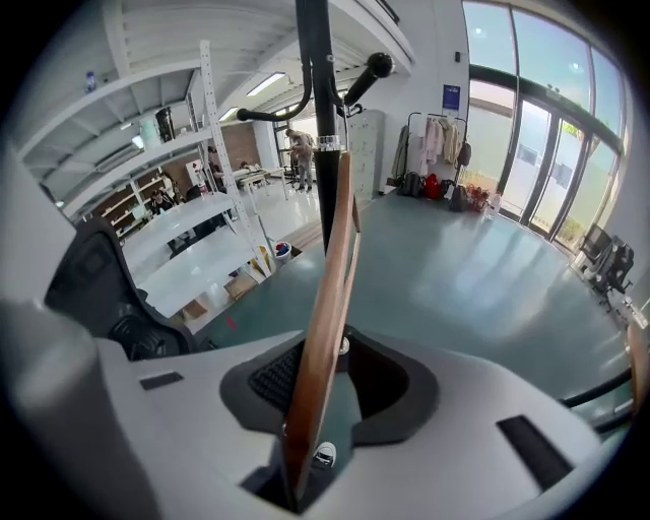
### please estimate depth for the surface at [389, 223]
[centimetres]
Roughly 193 centimetres.

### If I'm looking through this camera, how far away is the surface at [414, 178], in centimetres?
It's 240 centimetres away.

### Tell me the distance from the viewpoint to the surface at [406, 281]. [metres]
About 1.21 metres.

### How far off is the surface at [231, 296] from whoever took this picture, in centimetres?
Looks like 123 centimetres.

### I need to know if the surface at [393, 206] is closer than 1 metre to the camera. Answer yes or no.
no

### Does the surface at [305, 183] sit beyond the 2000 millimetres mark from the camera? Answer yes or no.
yes

